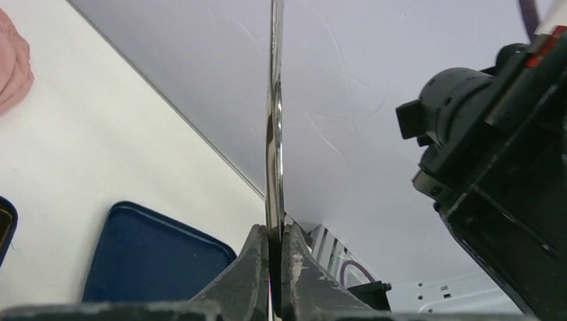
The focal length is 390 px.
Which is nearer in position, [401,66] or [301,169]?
[401,66]

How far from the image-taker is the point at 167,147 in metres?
0.596

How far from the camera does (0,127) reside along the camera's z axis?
16.31 inches

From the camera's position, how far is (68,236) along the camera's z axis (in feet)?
1.279

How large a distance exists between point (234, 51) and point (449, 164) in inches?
22.47

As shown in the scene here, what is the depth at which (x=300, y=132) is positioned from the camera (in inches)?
28.74

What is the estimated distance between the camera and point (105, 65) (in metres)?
0.616

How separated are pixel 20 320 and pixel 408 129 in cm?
27.3

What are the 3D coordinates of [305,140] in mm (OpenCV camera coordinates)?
(40, -36, 734)

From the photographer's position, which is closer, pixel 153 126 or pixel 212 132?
pixel 153 126

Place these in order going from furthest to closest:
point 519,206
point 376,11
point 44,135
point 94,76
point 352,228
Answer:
point 352,228, point 376,11, point 94,76, point 44,135, point 519,206

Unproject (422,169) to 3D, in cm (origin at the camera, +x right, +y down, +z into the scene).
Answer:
(7.4, 0.5, 20.6)

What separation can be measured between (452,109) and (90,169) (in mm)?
408

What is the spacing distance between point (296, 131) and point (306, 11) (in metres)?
0.208

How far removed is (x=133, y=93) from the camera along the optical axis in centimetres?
62.0

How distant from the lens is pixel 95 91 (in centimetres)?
56.1

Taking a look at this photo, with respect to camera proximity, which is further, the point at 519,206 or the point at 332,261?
the point at 332,261

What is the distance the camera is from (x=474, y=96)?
0.210 metres

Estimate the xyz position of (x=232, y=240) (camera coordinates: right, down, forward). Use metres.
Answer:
(-0.076, 0.118, 0.566)

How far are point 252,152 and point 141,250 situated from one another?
1.193ft

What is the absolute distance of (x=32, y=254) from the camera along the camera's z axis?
35.4 cm

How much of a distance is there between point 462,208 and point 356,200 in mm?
577

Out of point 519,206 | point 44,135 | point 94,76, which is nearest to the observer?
point 519,206
